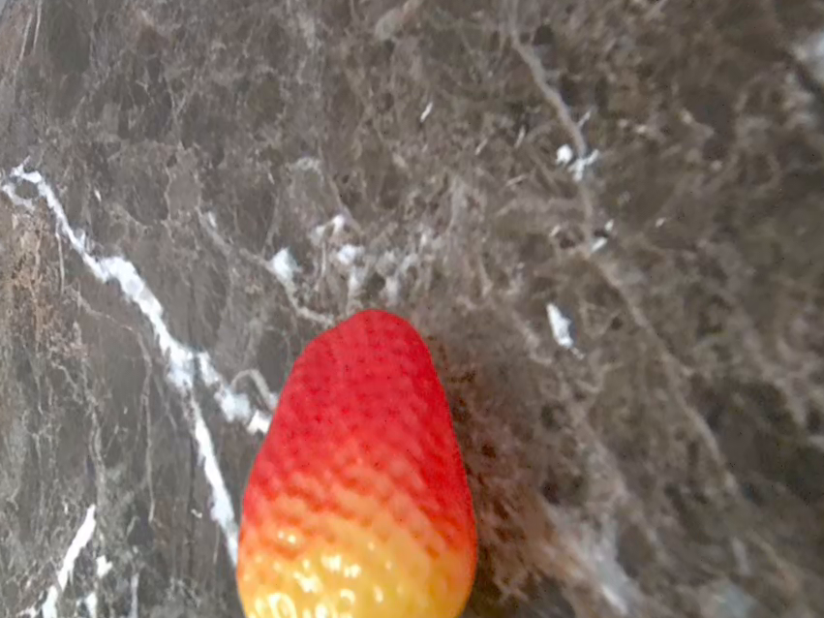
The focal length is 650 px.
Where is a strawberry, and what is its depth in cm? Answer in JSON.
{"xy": [355, 557], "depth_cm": 9.0}
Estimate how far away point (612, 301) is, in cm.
10.4
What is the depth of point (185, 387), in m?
0.168
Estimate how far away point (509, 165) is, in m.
0.118
